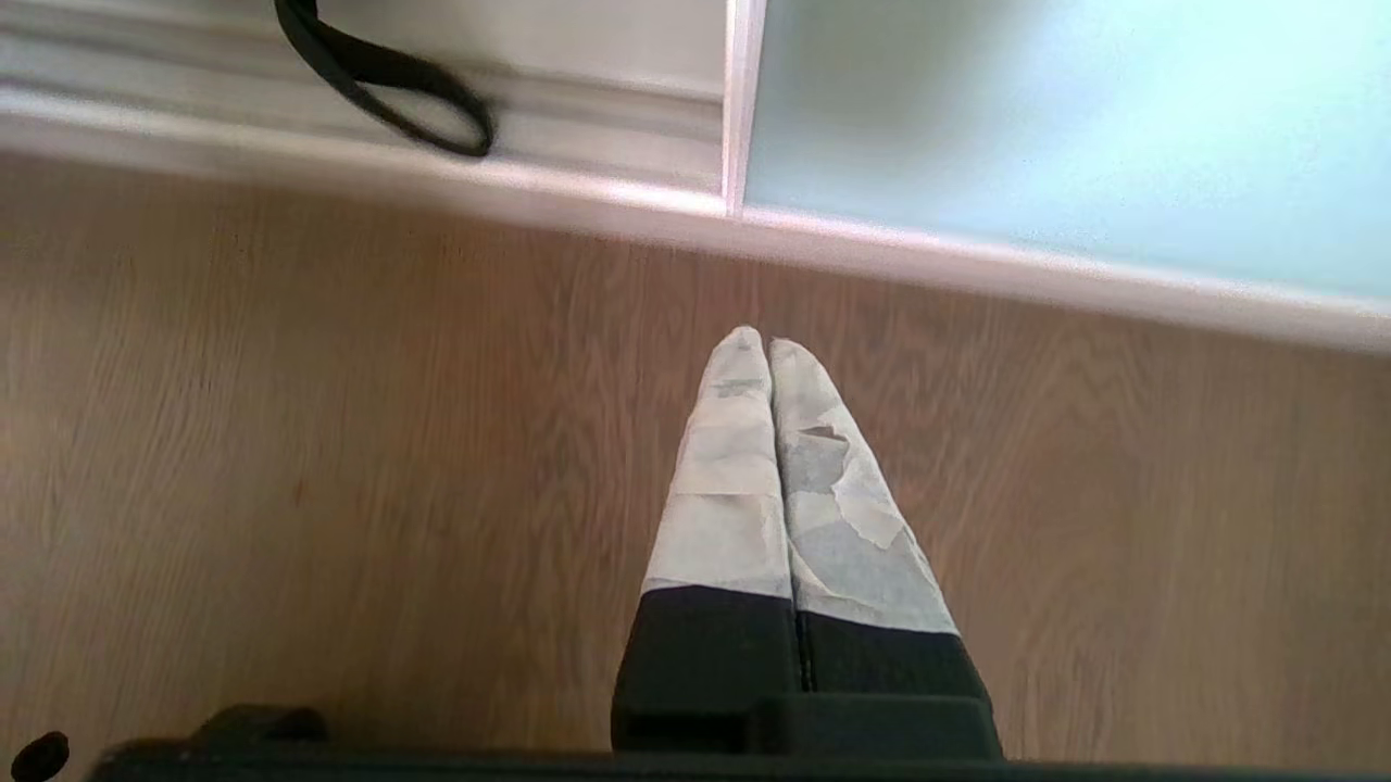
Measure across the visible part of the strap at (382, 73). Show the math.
Real size ≈ 5.3 cm
Edge pixels: (363, 109), (394, 51)
Apparent size = √((394 - 363)² + (109 - 51)²) = 66 px
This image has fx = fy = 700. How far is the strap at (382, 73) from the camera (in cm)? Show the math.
Distance from the camera = focal length × real size / apparent size = 700 × 5.3 / 66 = 56.2 cm
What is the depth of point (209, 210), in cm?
61.0
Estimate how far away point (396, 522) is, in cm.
59.2
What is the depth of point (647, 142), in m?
0.540
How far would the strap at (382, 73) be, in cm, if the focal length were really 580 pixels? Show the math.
Distance from the camera = focal length × real size / apparent size = 580 × 5.3 / 66 = 46.6 cm
